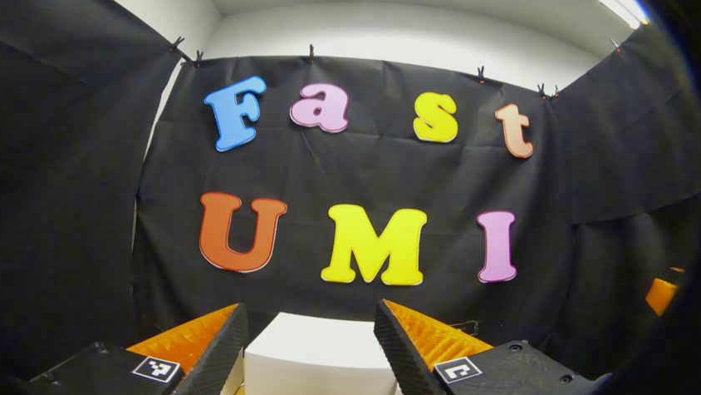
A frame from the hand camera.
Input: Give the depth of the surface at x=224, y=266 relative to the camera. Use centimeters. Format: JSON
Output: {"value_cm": 77.3}
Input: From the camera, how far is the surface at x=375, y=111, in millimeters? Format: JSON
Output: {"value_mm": 950}
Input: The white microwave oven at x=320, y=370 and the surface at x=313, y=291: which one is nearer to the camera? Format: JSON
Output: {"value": "white microwave oven at x=320, y=370"}
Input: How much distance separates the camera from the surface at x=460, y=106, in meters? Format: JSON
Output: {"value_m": 0.976}
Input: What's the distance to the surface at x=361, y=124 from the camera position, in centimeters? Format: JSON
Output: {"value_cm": 93.1}
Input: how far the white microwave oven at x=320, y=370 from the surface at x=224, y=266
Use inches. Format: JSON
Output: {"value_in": 21.9}
